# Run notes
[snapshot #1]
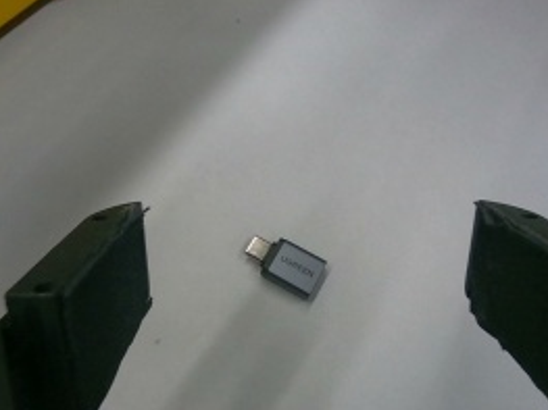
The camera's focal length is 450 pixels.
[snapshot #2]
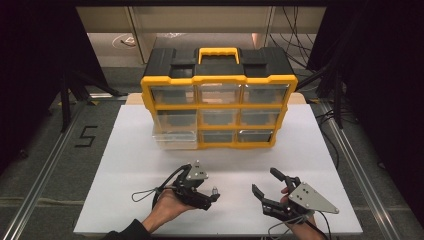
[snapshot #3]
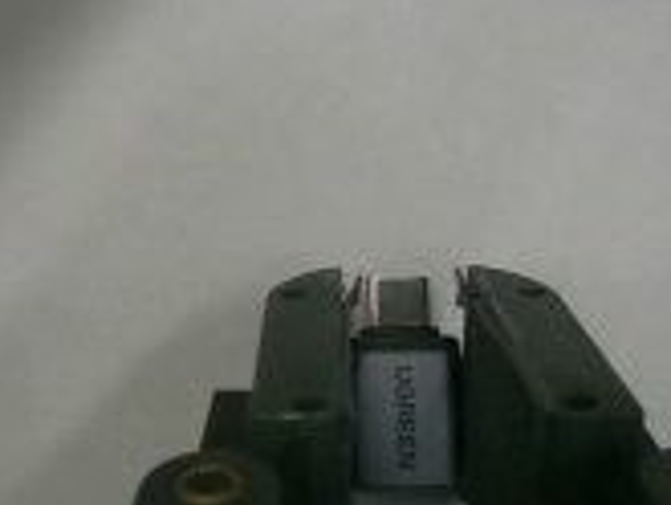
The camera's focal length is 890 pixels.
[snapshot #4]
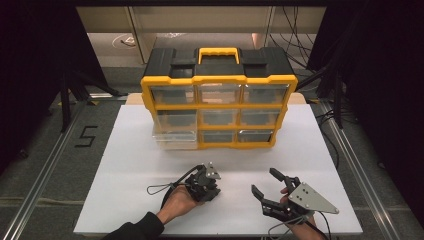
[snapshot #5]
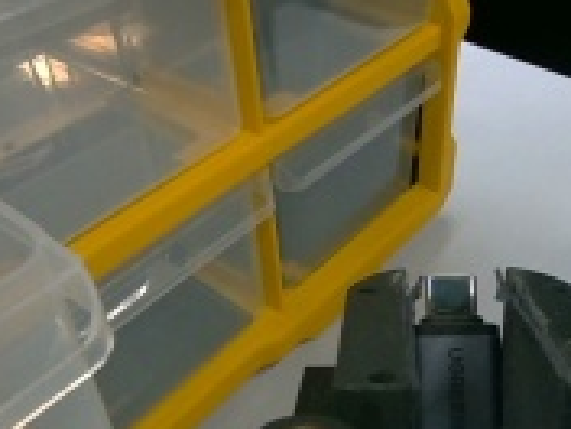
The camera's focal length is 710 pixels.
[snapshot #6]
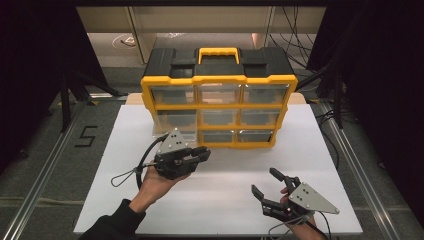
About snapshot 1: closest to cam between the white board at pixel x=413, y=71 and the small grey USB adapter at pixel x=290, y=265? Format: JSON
{"estimate": "small grey USB adapter"}
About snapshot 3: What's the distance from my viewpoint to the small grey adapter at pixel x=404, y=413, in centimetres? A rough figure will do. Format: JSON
{"estimate_cm": 9}
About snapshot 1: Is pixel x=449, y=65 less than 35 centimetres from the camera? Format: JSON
{"estimate": true}
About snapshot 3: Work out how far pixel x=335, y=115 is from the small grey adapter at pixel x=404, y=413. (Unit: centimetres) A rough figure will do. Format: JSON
{"estimate_cm": 5}
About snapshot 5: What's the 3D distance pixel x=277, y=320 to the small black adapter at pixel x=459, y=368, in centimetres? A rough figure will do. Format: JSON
{"estimate_cm": 25}
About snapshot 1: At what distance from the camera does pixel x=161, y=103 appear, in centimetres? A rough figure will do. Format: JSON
{"estimate_cm": 19}
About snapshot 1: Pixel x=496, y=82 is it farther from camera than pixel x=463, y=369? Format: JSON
{"estimate": true}
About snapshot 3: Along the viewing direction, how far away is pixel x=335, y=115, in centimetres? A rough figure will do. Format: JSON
{"estimate_cm": 13}
